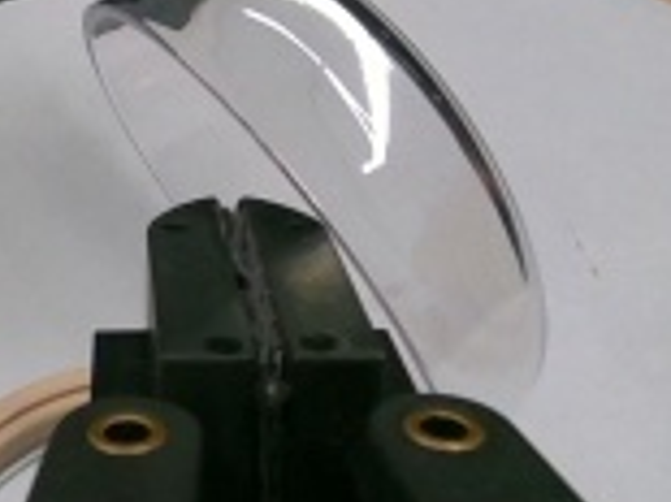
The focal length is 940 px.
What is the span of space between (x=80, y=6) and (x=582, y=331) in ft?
1.04

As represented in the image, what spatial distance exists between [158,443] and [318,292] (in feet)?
0.08

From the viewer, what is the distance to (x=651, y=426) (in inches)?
11.66

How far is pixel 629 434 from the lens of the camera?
29.3cm

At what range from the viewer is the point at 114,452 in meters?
0.07

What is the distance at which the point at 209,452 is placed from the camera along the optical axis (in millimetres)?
77

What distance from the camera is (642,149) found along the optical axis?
1.322 feet

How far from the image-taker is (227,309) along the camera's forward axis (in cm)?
8.5

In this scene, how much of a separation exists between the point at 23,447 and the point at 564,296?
0.697ft

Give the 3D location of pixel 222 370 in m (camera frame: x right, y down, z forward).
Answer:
(-0.009, 0.010, 0.077)

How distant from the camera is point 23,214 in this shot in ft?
1.17

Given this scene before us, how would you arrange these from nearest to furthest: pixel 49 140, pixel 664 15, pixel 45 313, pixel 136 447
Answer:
pixel 136 447 → pixel 45 313 → pixel 49 140 → pixel 664 15

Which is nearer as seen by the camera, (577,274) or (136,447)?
(136,447)

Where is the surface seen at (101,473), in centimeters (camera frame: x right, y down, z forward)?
(-1.6, 1.5, 6.4)

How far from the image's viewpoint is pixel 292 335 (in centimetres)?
8.0

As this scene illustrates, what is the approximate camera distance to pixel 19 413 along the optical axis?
0.17m

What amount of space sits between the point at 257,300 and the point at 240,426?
0.047 feet

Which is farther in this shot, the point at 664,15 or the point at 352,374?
the point at 664,15

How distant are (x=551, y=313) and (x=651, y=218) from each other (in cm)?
6.8

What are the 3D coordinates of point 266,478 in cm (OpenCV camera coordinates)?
(-0.6, 1.9, 7.8)

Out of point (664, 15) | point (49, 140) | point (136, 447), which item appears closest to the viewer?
point (136, 447)

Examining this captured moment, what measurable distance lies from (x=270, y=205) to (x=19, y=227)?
26.5 centimetres
